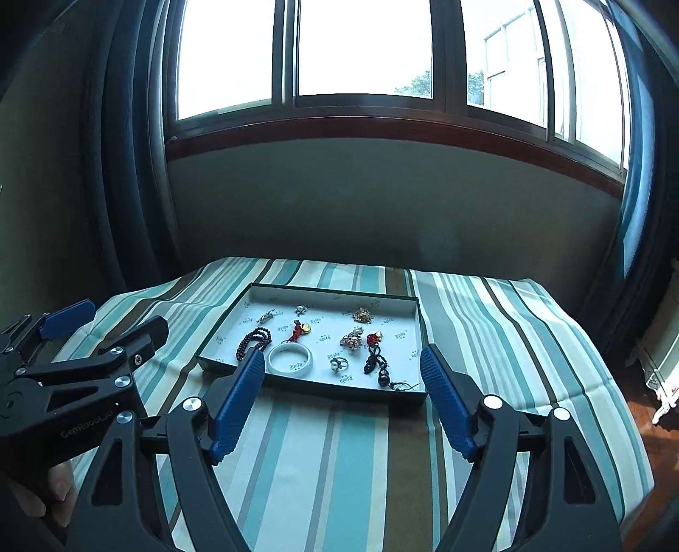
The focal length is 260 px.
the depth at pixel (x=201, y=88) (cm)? Pixel (x=201, y=88) sits about 73.9 cm away.
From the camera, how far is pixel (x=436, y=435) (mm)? Estimated at 271 mm.
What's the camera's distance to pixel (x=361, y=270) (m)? I'd say 0.664 m.
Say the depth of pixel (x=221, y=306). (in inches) Pixel (x=221, y=306) sits about 20.2 in away.
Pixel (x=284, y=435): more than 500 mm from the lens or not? no
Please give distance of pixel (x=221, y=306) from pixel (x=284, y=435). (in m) They're about 0.332 m apart.
